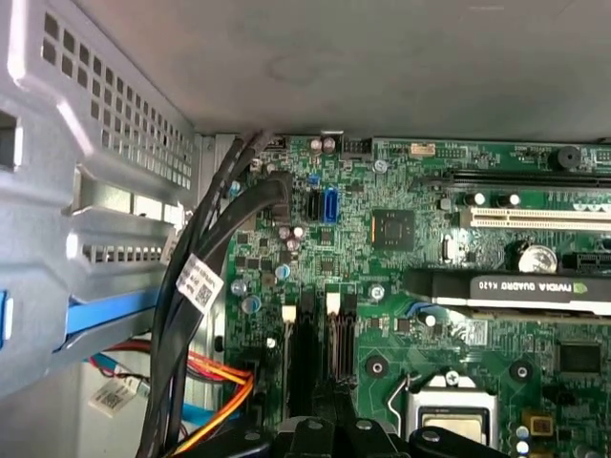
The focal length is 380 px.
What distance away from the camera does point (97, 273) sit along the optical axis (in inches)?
4.41

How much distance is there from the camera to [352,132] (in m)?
0.20

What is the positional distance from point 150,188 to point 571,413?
0.23 meters

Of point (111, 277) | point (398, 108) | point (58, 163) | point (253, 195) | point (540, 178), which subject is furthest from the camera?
point (540, 178)

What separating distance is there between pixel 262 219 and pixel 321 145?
49mm

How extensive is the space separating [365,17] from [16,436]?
0.27 meters

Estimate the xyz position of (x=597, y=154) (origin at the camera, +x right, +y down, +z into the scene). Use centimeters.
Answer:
(15.6, -4.3, 19.9)

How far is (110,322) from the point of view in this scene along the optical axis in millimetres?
121

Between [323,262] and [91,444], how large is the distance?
0.17m

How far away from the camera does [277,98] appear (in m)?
0.16

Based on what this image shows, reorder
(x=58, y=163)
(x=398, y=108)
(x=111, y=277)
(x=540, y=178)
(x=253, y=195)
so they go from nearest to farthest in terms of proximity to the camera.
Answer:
(x=58, y=163), (x=111, y=277), (x=253, y=195), (x=398, y=108), (x=540, y=178)

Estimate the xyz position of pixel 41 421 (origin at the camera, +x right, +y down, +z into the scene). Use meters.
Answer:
(-0.149, 0.106, 0.212)

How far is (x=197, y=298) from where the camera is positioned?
0.415 feet

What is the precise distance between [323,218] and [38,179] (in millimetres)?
129

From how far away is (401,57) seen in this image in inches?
4.99

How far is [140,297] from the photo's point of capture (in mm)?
143

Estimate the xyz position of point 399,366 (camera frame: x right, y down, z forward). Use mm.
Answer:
(50, 69, 196)

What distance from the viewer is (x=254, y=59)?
13.1cm

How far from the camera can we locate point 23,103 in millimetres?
81

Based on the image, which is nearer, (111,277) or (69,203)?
(69,203)

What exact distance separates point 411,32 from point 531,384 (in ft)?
0.60

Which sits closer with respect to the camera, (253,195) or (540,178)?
(253,195)
